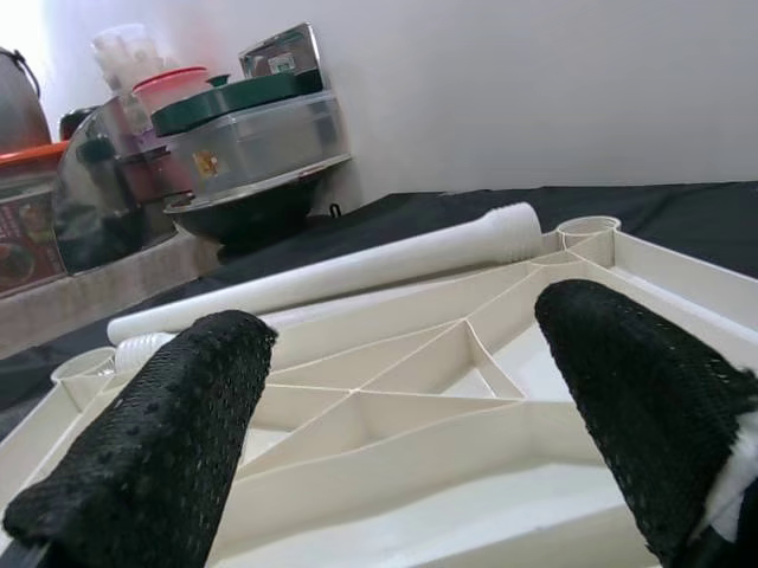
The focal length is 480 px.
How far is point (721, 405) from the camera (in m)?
0.06
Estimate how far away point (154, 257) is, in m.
1.08
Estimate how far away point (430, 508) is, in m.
0.20
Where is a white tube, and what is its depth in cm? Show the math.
Position in the image: (506, 236)
Opposite edges: (110, 322), (539, 227)
Span in pixels = sqrt((539 - 110)**2 + (322 - 227)**2) = 439 px
True span ~ 39.6 cm
Depth = focal length * true span / span in pixels = 480 * 39.6 / 439 = 43.3 cm
